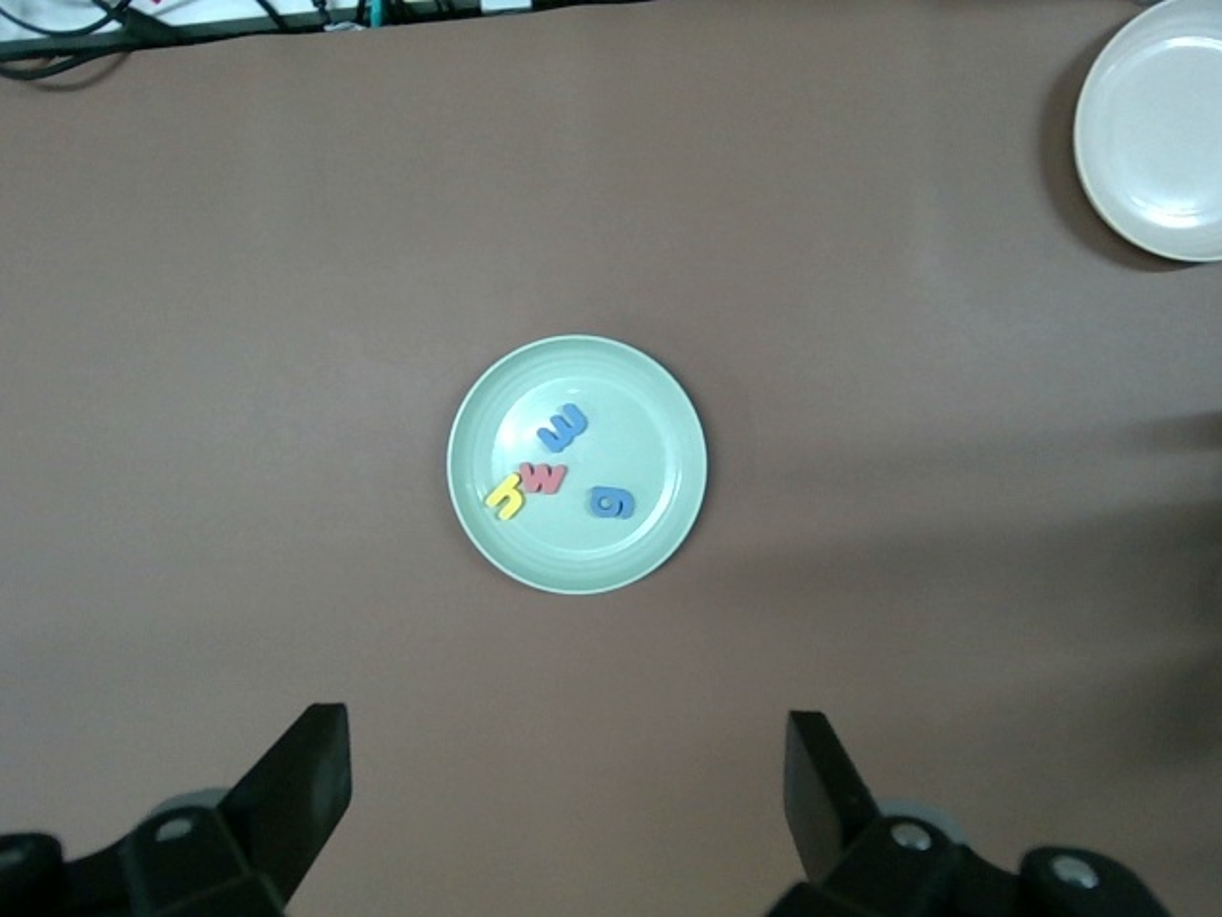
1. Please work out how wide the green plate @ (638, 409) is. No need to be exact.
About 200 mm
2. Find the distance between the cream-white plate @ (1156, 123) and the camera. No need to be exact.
About 575 mm
